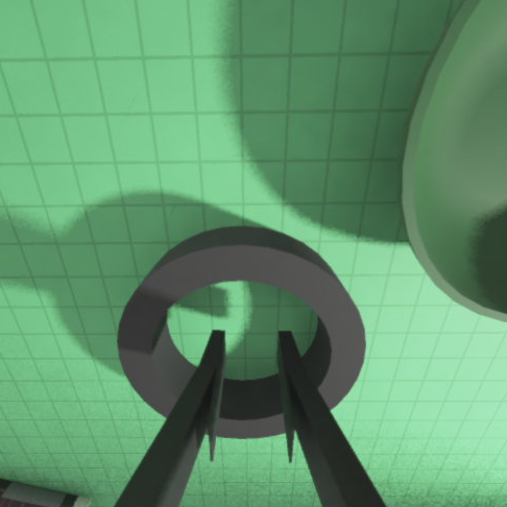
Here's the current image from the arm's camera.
Pointing the fingers straight at the roll of tape seen at column 239, row 262 calls for a shift of 0.5 cm to the left and 4.2 cm up.
Of the spot at pixel column 464, row 339 and the marker seen at column 24, row 502, the fingers are closer to the spot at pixel column 464, row 339.
In camera coordinates, the roll of tape seen at column 239, row 262 has a depth of 9.5 cm.
